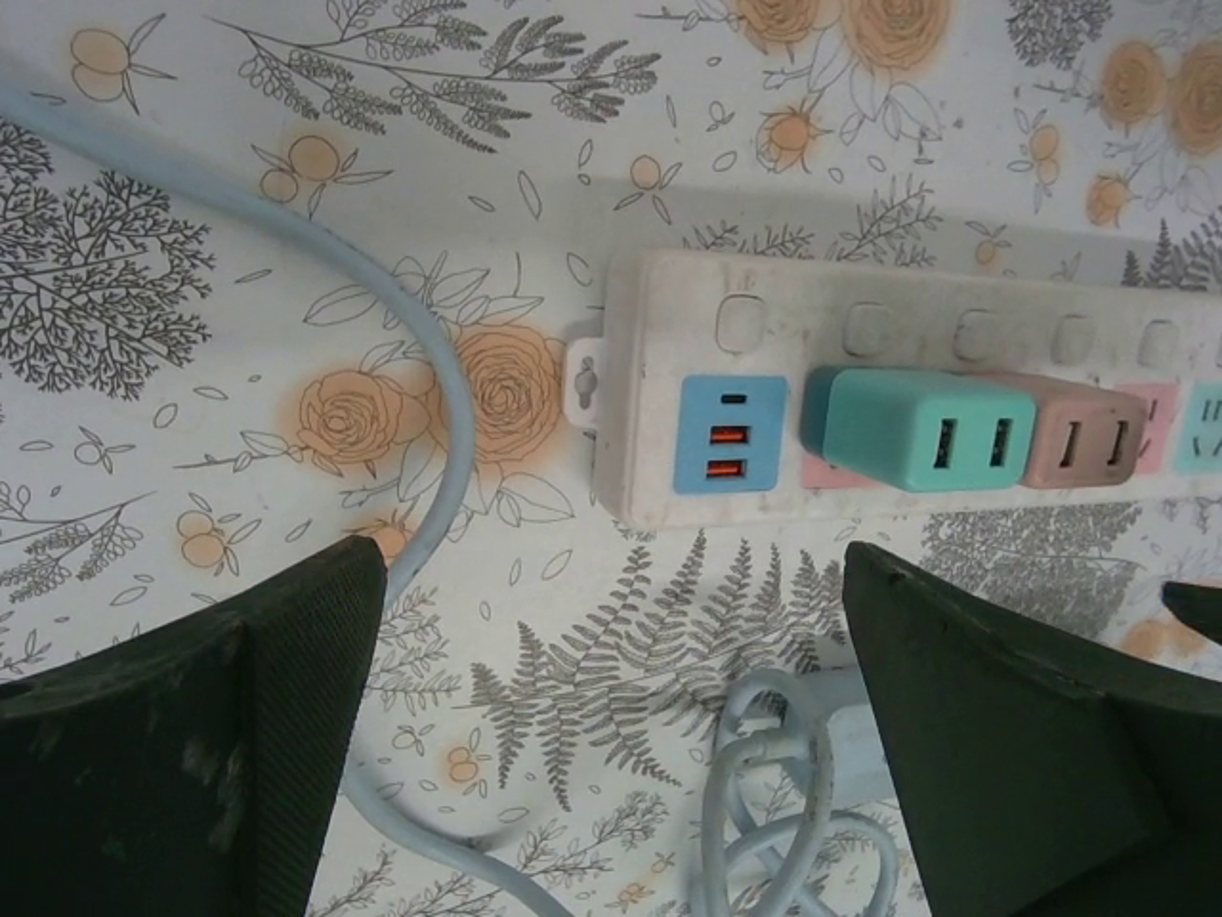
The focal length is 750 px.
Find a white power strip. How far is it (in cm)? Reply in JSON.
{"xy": [690, 314], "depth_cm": 19.9}
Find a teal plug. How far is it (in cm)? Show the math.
Pixel: (923, 430)
Edges: (802, 408), (1027, 450)
Size in pixels = √((1027 - 802)² + (450 - 408)²) = 229 px
Physical size ≈ 5.9 cm
Distance from the camera = focal length · physical size / size in pixels = 750 · 5.9 / 229 = 19.3 cm
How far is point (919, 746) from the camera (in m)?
0.112
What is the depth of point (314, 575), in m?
0.118
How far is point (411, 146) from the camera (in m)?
0.194
